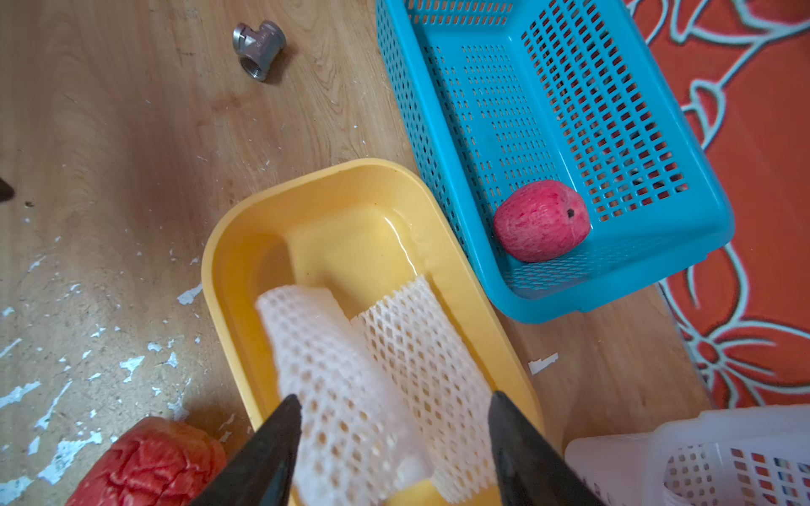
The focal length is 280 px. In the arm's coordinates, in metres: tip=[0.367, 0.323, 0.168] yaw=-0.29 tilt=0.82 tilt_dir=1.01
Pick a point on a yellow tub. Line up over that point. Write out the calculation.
Yellow tub: pixel (227, 262)
Going straight down, the gripper lands at: (356, 379)
Offset right in the picture ≈ -0.088 m
Offset up in the picture ≈ 0.068 m
Picture right, in the arm's axes = (cos(yaw), sin(yaw)) = (cos(-0.29), sin(-0.29)) = (0.958, -0.286)
Picture up, in the arm's axes = (-sin(yaw), cos(yaw)) = (0.286, 0.958)
Move = offset right × picture right + offset up × picture up = -0.088 × (0.958, -0.286) + 0.068 × (0.286, 0.958) = (-0.065, 0.090) m
Goal = tip + move = (0.367, 0.323) + (-0.065, 0.090) = (0.302, 0.413) m
Length of the move = √((-0.065)² + 0.090²) = 0.111 m
Already lined up (within 0.02 m)? 0.111 ≥ 0.02, so no
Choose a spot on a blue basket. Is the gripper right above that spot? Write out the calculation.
Blue basket: pixel (504, 110)
Going straight down, the gripper lands at: (356, 379)
Offset right in the picture ≈ 0.176 m
Offset up in the picture ≈ 0.282 m
Picture right, in the arm's axes = (cos(yaw), sin(yaw)) = (cos(-0.29), sin(-0.29)) = (0.958, -0.286)
Picture up, in the arm's axes = (-sin(yaw), cos(yaw)) = (0.286, 0.958)
Move = offset right × picture right + offset up × picture up = 0.176 × (0.958, -0.286) + 0.282 × (0.286, 0.958) = (0.249, 0.220) m
Goal = tip + move = (0.367, 0.323) + (0.249, 0.220) = (0.616, 0.543) m
Length of the move = √(0.249² + 0.220²) = 0.332 m
Lined up (within 0.02 m)? 0.332 ≥ 0.02, so no
